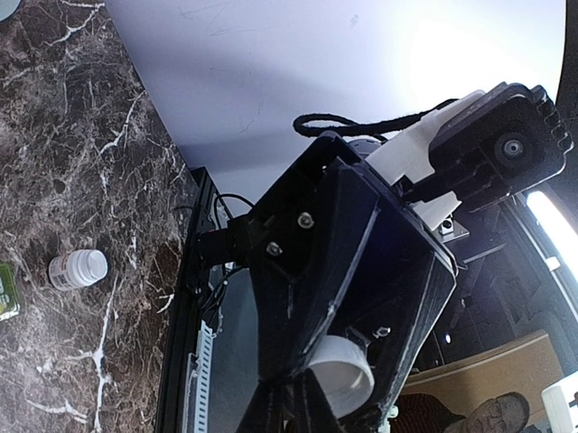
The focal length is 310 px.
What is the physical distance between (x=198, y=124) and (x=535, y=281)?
3.695m

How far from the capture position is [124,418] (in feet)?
0.834

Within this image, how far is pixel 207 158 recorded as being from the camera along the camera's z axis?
0.675 metres

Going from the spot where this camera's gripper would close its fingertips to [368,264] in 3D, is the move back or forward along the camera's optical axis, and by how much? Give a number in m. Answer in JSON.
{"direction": "forward", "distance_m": 0.047}

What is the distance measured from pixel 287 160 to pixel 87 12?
507 millimetres

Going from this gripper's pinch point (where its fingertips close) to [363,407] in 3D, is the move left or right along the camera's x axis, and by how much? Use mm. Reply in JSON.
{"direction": "right", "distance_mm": 25}

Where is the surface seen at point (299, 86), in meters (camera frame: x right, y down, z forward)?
(0.035, -0.259, 0.574)

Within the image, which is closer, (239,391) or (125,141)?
(125,141)

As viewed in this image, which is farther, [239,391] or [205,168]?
[205,168]

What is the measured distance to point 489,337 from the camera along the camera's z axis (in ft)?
11.273

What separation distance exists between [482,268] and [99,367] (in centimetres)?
449.3

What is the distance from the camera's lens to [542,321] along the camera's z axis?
91.02 inches

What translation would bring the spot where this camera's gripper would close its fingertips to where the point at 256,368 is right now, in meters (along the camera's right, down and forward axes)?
(-0.063, 0.306, 0.588)

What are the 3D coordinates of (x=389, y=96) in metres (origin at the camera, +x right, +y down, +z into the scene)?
(0.227, -0.256, 0.592)

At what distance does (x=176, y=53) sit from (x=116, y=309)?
1.506ft

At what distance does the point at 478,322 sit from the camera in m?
3.717

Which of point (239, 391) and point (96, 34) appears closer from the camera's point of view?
point (96, 34)

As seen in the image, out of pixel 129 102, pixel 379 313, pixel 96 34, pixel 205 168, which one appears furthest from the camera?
pixel 205 168

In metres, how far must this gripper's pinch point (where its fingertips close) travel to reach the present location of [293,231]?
0.063

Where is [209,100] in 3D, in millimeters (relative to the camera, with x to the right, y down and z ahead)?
(-145, -235, 582)

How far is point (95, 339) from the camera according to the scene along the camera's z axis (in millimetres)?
260

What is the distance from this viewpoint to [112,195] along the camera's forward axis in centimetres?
34.9

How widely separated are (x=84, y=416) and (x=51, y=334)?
84 millimetres

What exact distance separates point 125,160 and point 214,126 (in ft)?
0.877

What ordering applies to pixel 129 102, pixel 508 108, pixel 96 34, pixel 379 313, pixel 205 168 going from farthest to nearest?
pixel 205 168 > pixel 129 102 > pixel 96 34 > pixel 379 313 > pixel 508 108

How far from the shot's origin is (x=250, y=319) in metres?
0.736

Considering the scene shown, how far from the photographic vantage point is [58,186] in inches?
10.20
